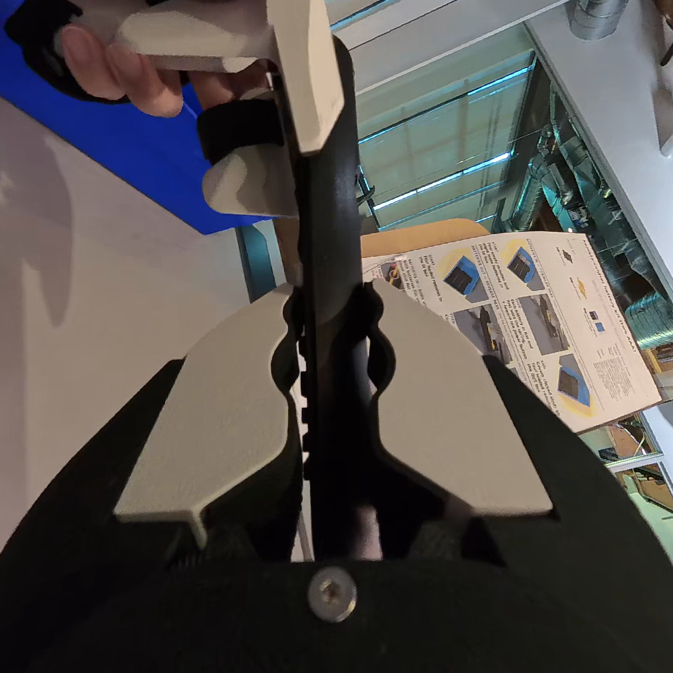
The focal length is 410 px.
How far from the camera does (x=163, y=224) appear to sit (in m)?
0.406

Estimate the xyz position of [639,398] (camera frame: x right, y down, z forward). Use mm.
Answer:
(425, 83, 578)

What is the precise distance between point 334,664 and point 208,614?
0.016 m

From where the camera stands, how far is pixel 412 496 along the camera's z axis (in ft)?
0.232

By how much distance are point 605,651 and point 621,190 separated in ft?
10.981

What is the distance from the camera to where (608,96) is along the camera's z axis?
271.4 cm

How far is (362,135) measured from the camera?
4.273 meters

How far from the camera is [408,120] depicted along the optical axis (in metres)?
4.256

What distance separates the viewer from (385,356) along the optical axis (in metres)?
0.099

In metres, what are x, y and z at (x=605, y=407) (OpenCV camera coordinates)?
(0.352, 0.088, 0.541)

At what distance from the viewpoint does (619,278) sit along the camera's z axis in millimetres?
4056

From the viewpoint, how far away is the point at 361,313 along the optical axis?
0.403 ft

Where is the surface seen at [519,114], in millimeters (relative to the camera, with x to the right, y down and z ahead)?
(2190, -2679, 4673)

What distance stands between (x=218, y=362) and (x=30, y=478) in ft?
0.628

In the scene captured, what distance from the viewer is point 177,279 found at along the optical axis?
402mm
